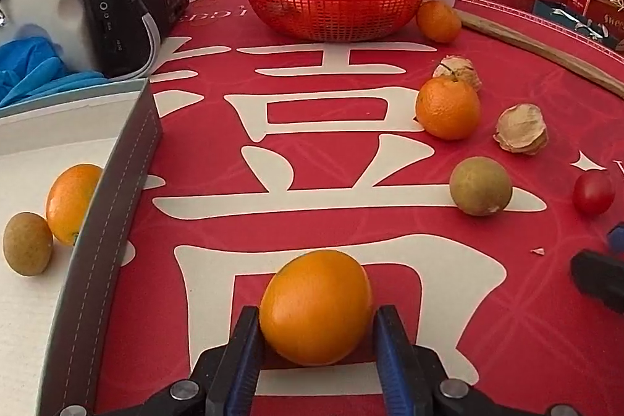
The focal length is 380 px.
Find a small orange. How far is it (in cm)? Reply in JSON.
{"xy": [315, 306], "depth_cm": 10.3}
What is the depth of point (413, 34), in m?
0.283
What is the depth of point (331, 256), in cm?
11.4
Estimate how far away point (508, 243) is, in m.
0.149
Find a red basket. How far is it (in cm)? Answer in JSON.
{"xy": [332, 12], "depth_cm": 22.9}
